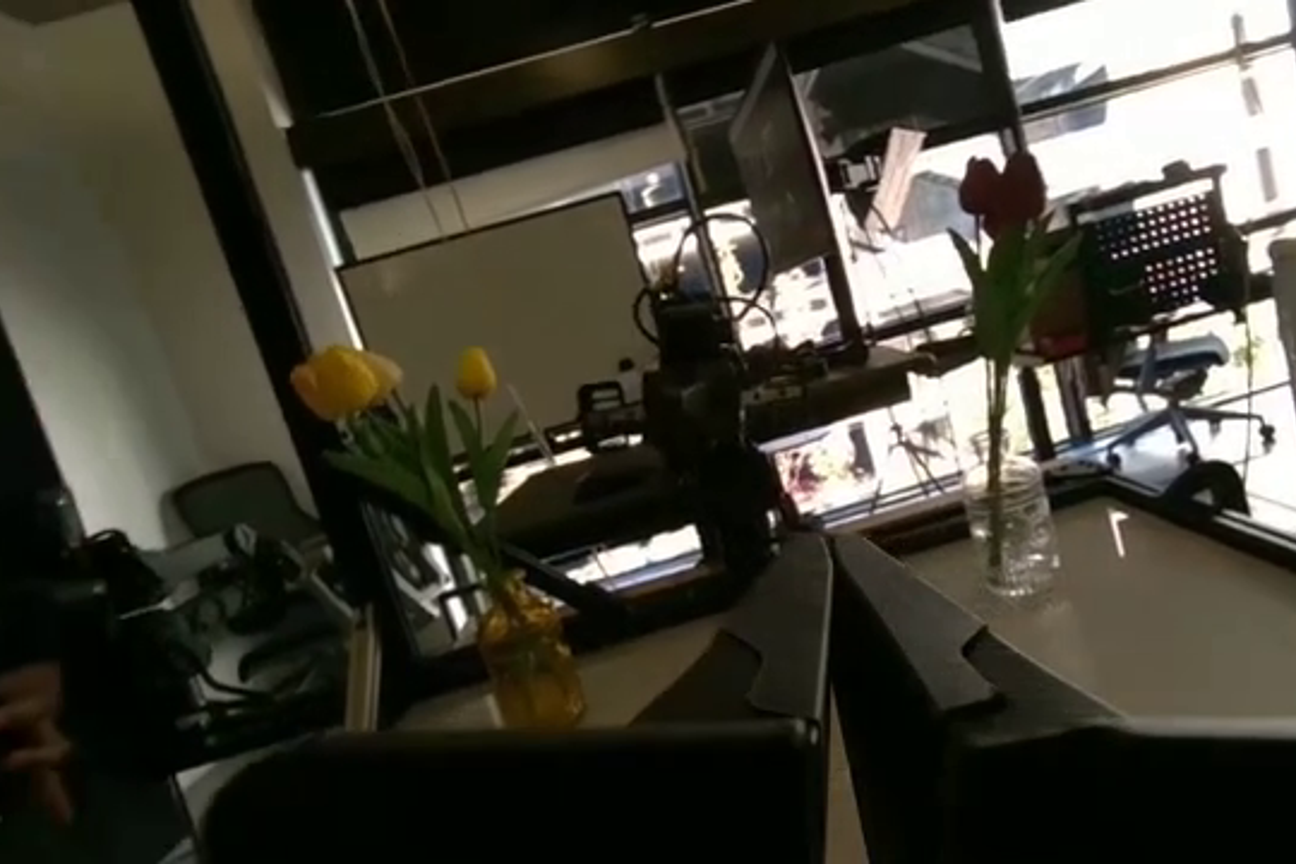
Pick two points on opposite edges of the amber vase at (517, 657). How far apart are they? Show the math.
Real span ≈ 6.0 cm
Edge pixels: (486, 668), (564, 642)
Apparent span = √((564 - 486)² + (668 - 642)²) = 82 px
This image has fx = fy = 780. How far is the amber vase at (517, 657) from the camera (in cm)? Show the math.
Distance = focal length · real span / apparent span = 780 · 6.0 / 82 = 57.1 cm
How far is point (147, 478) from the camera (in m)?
3.230
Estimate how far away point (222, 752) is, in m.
0.771
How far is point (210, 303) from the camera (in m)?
3.475
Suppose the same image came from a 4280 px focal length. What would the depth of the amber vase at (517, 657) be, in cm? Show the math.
Distance = focal length · real span / apparent span = 4280 · 6.0 / 82 = 313.2 cm
